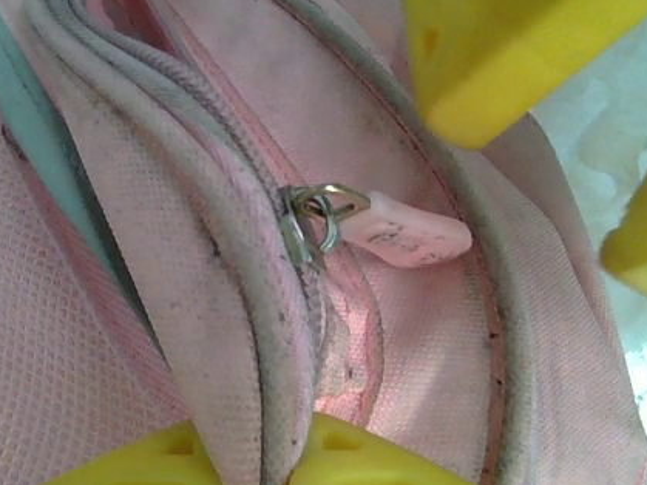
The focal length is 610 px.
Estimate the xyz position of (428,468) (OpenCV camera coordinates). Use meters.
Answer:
(0.013, 0.028, 0.077)

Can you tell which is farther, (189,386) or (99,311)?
(99,311)

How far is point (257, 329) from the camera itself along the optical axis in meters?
0.074

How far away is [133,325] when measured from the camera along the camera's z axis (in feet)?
0.397

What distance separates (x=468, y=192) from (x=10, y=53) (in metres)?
0.121

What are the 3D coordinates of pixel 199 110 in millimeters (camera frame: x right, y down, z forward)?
(-18, -19, 88)

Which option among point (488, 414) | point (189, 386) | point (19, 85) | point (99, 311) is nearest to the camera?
point (189, 386)

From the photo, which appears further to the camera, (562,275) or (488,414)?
(562,275)

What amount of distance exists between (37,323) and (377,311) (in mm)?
72

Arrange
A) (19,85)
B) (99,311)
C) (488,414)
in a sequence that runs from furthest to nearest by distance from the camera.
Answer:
(19,85), (99,311), (488,414)

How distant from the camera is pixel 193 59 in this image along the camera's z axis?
141 mm

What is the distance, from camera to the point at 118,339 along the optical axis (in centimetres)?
12.0

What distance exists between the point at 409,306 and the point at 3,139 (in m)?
0.108

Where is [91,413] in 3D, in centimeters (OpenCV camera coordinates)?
(-4.5, 3.3, 11.5)

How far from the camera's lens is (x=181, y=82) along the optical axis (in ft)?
0.303

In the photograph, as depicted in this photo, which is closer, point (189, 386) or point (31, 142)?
point (189, 386)

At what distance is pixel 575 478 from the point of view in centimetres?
11.8

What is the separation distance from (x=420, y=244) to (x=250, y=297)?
0.041 meters

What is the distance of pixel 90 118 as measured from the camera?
9.1 cm

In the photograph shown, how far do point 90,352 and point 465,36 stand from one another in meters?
0.092

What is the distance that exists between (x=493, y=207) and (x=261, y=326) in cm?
6.4

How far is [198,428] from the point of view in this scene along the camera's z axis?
7.3 centimetres

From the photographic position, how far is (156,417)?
114 millimetres
